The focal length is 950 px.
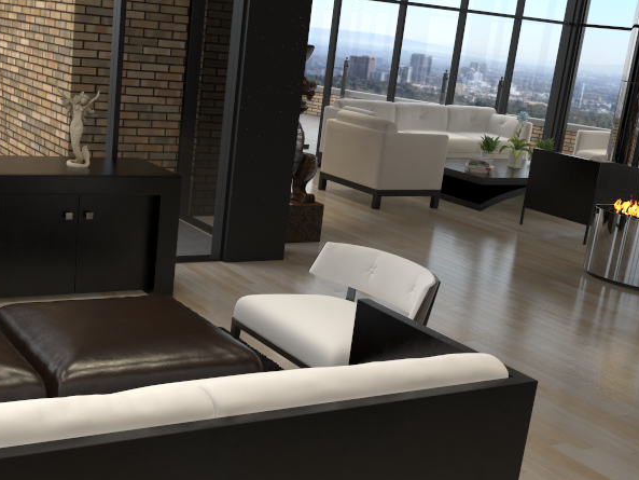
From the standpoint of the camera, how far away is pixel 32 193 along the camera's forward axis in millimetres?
5041

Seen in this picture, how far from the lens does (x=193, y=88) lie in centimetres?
631

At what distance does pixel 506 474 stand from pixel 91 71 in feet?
13.3

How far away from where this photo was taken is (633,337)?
6.06 m

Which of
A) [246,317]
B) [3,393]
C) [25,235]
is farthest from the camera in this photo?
[25,235]

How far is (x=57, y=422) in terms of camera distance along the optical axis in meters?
1.99

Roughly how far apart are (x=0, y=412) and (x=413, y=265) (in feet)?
8.61

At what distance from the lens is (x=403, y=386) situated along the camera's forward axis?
252 centimetres

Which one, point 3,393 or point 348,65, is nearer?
point 3,393

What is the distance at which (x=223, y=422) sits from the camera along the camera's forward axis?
218cm

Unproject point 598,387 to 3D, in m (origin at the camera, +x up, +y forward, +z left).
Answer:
(-0.77, 5.04, -1.45)

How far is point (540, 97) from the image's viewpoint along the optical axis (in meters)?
13.8

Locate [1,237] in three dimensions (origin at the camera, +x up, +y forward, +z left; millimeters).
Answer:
(14, 5088, 1733)

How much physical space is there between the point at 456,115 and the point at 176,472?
424 inches

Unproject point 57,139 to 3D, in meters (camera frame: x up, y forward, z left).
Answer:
(0.62, 5.86, 1.63)

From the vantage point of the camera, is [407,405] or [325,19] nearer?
[407,405]

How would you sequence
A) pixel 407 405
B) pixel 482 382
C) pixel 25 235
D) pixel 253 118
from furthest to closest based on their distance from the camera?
pixel 253 118, pixel 25 235, pixel 482 382, pixel 407 405

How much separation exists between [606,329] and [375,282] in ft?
7.61

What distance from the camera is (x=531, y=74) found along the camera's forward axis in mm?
13569

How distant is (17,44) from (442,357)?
12.8 feet

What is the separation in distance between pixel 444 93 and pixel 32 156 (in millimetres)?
8042

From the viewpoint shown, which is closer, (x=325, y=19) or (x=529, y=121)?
(x=325, y=19)

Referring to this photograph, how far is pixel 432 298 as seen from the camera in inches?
160
